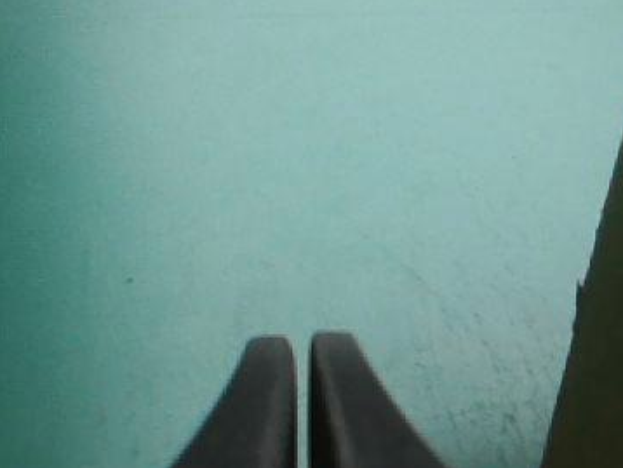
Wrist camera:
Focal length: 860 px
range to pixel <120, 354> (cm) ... 40.2
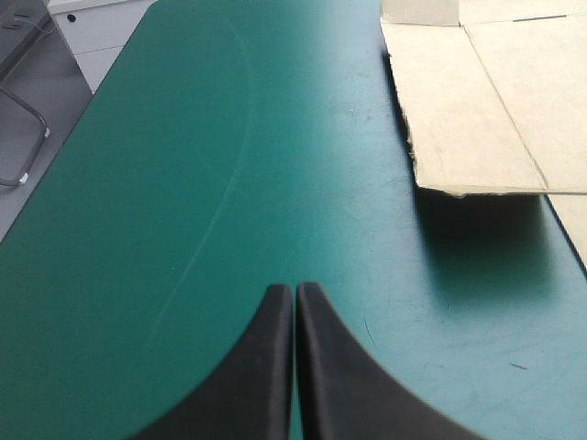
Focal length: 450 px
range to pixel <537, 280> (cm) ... 30.3
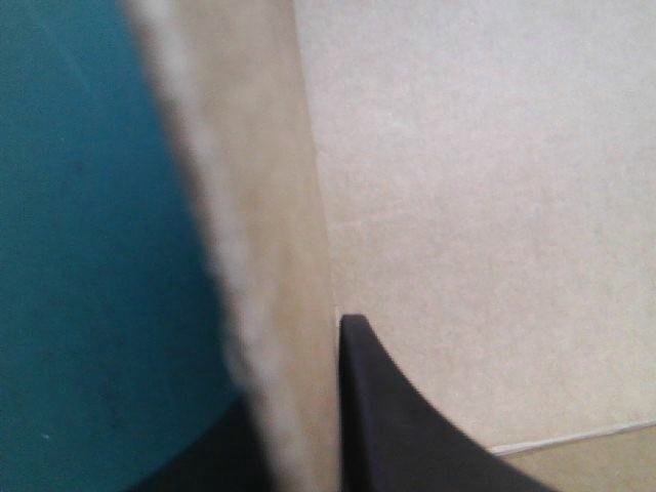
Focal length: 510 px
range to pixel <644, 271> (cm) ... 16.9
